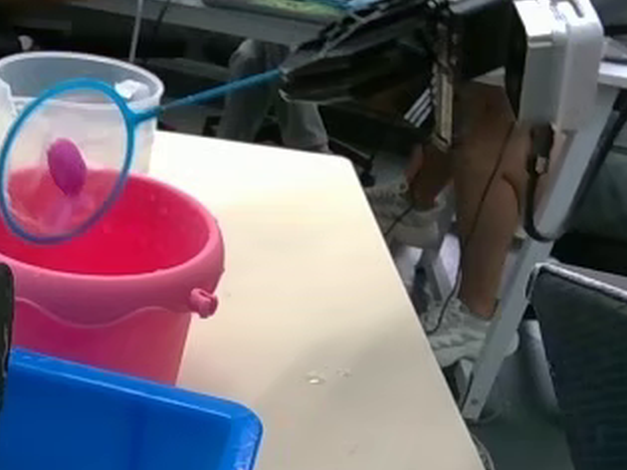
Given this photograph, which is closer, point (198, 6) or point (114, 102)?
point (114, 102)

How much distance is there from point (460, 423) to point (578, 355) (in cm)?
31.2

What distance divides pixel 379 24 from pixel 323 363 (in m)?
0.17

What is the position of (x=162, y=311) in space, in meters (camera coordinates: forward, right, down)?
(0.290, -0.057, 0.029)

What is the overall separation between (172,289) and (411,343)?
19.7 centimetres

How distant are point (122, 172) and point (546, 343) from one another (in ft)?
0.90

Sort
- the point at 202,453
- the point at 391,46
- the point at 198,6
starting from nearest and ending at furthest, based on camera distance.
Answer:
the point at 202,453
the point at 391,46
the point at 198,6

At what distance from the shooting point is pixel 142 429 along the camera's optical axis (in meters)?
0.24

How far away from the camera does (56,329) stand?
0.28 metres

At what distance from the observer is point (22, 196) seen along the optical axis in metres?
0.33

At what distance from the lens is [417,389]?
409mm

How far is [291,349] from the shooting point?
419 mm

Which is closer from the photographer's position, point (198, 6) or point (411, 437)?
point (411, 437)

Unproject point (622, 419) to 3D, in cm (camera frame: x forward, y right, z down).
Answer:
(8.2, 3.2, 1.9)

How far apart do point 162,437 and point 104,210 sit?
136 mm

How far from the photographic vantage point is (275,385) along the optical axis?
38.8cm

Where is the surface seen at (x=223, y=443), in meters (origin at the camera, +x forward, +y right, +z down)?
(0.235, -0.028, 0.064)

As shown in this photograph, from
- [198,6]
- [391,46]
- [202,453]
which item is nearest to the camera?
[202,453]

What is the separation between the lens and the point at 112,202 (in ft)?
1.14

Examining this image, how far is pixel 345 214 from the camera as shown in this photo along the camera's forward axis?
0.60 meters

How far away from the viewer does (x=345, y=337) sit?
441mm

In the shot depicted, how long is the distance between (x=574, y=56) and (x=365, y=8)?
3.63 inches
